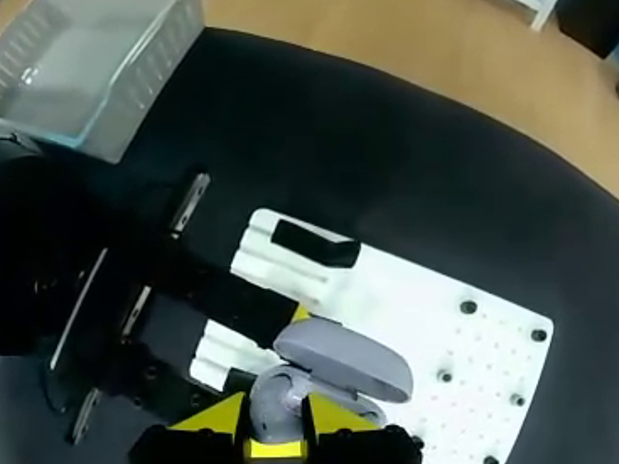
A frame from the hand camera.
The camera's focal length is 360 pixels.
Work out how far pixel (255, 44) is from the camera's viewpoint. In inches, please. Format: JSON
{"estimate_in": 14.6}
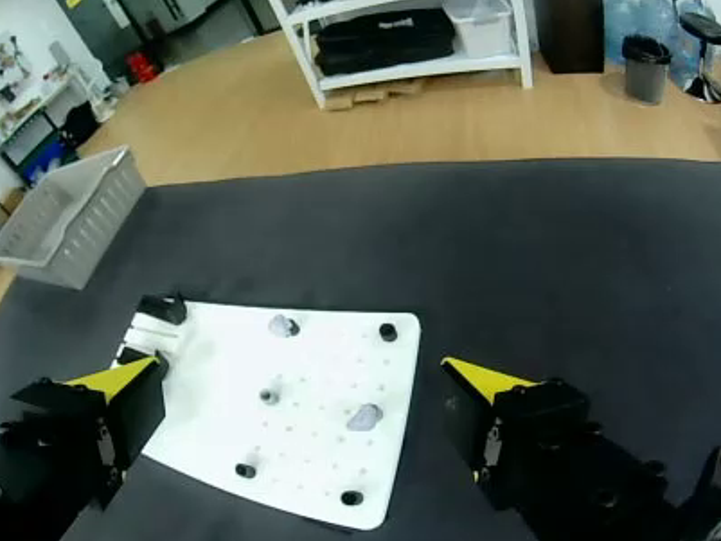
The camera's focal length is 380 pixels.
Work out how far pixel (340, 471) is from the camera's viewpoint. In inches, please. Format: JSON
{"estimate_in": 9.1}
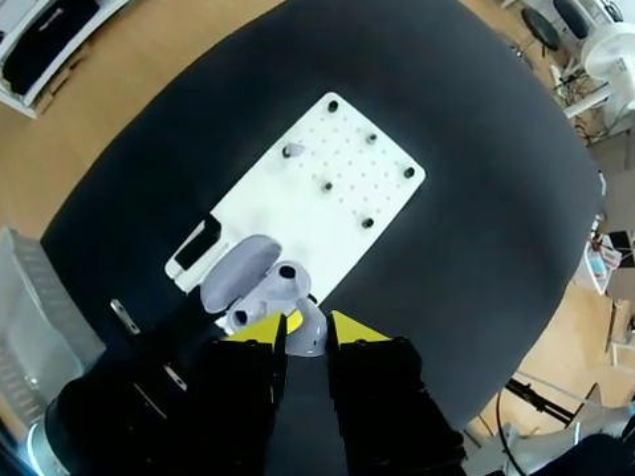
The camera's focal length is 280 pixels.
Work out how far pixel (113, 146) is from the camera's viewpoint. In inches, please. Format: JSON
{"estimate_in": 11.8}
